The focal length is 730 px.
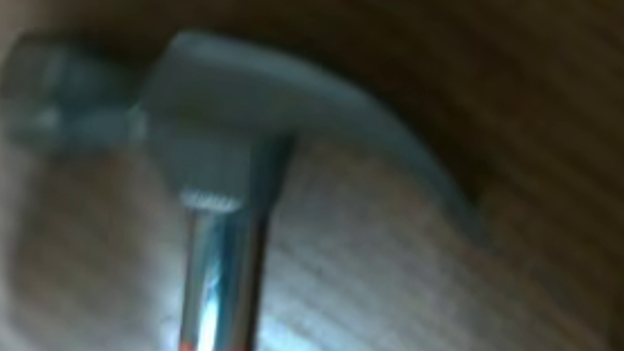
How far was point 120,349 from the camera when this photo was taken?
0.387 feet

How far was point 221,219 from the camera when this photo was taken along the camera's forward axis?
0.10m

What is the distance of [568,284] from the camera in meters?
0.11

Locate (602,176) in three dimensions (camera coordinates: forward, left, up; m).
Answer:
(0.107, -0.041, 0.000)

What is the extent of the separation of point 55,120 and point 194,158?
19 mm

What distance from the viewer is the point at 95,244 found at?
0.11 metres

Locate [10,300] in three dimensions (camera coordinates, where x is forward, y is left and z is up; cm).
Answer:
(11.7, 5.1, -2.1)

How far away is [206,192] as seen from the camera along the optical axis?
9.6cm

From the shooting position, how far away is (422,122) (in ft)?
0.35

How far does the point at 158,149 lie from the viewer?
9.5 cm

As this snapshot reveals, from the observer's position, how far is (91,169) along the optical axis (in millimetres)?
112

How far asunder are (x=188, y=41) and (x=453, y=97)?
0.125 feet

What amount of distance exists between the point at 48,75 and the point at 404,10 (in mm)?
49

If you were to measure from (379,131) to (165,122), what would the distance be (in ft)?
0.10

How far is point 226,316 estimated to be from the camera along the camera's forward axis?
0.341 feet

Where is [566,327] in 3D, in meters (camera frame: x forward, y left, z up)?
(0.112, -0.038, -0.023)

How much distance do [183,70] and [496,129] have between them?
0.04 m

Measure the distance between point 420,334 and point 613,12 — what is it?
53 mm
